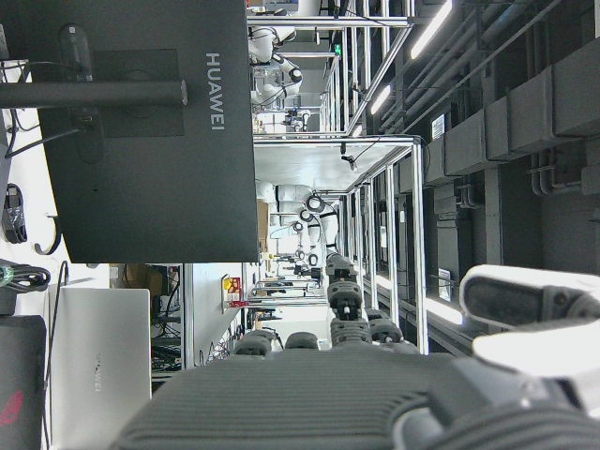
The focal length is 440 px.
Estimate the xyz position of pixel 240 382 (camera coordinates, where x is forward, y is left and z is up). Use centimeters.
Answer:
(8.7, 1.2, -3.1)

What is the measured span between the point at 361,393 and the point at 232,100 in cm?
59.4

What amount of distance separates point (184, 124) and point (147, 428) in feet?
1.974

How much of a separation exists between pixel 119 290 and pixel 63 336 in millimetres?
126

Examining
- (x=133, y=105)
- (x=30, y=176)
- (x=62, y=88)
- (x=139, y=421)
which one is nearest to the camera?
(x=139, y=421)

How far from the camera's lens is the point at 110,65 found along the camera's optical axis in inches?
24.44

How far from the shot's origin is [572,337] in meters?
0.084

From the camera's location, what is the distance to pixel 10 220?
26.54 inches

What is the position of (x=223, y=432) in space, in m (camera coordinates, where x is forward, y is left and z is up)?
(0.075, 0.013, -0.035)

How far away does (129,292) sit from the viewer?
79.8cm

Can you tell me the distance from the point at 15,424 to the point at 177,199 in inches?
15.64

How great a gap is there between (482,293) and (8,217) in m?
0.732

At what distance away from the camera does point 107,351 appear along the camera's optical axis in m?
0.791

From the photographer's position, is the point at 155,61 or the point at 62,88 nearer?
the point at 62,88

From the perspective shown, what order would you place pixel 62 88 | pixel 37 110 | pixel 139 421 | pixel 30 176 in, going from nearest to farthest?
pixel 139 421 < pixel 62 88 < pixel 37 110 < pixel 30 176

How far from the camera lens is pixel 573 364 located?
0.248 feet

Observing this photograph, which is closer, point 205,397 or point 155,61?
point 205,397

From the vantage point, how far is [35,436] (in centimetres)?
66.6

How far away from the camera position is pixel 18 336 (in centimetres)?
64.5

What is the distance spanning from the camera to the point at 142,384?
79.8cm

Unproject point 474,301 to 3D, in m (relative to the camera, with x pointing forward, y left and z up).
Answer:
(0.165, -0.066, -0.028)

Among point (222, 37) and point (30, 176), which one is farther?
point (30, 176)
